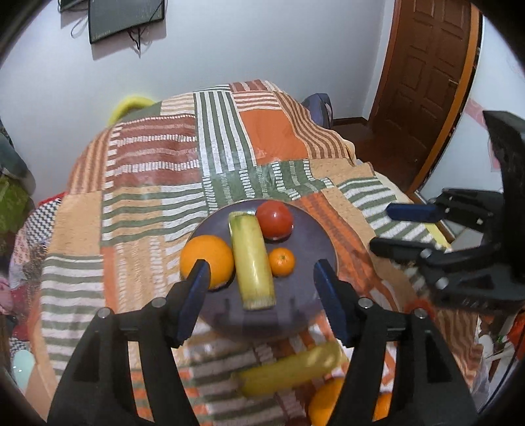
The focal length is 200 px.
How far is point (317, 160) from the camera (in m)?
0.411
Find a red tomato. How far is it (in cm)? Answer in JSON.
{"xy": [274, 219], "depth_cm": 23.9}
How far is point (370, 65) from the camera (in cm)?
133.1
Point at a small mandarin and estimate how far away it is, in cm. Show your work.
Location: (281, 261)
Endpoints: (279, 247), (285, 276)
Span in the image = √((285 − 279)² + (276 − 247)²) = 30 px
Physical span ≈ 3.4 cm
Distance = focal length × physical span ÷ span in the image = 200 × 3.4 ÷ 30 = 22.7 cm
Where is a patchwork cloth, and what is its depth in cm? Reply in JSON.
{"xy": [157, 164], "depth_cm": 32.2}
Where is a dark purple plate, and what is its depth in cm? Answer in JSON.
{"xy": [305, 236], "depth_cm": 26.2}
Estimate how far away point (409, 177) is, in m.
1.334
